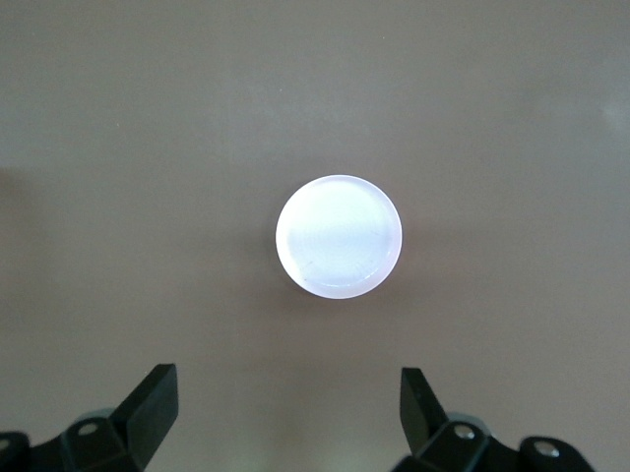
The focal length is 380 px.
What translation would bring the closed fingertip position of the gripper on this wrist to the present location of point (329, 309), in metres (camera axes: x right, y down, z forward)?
(0.029, 0.052, 0.431)

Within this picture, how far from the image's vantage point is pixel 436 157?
55.6 centimetres

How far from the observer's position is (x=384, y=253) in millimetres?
577

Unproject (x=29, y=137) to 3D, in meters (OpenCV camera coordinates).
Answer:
(-0.420, -0.146, 0.549)

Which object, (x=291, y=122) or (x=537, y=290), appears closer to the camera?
(x=291, y=122)

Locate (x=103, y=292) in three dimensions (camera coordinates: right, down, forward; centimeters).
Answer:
(-33.3, 8.6, 58.9)

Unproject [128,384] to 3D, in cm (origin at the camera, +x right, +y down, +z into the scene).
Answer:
(-30.8, 24.0, 61.5)

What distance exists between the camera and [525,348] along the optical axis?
0.606 meters

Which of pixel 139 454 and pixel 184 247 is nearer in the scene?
pixel 139 454

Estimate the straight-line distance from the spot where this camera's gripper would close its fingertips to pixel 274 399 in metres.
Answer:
0.504

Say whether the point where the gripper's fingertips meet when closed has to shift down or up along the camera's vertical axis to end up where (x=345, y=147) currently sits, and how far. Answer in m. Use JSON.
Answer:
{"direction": "up", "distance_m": 0.191}

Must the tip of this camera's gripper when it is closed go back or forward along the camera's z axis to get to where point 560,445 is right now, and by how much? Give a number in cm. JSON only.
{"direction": "back", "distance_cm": 6.7}

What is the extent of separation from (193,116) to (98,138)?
0.143 metres

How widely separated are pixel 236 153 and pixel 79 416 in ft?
1.660

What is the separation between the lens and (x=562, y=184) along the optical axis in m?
0.563

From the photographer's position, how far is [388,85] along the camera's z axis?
538mm

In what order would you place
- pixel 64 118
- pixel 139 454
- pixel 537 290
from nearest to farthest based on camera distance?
1. pixel 139 454
2. pixel 64 118
3. pixel 537 290

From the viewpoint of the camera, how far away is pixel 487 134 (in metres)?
0.550

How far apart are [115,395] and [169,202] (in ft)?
1.101

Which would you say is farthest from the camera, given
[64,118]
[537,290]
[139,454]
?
[537,290]

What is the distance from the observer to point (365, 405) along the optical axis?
2.040 ft

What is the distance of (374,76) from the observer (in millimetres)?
536

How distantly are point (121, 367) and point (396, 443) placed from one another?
46.9cm

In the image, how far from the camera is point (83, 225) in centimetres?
57.2

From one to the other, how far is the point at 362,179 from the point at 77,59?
437 millimetres

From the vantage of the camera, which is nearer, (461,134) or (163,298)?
(461,134)

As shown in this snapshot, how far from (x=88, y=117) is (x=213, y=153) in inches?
7.34
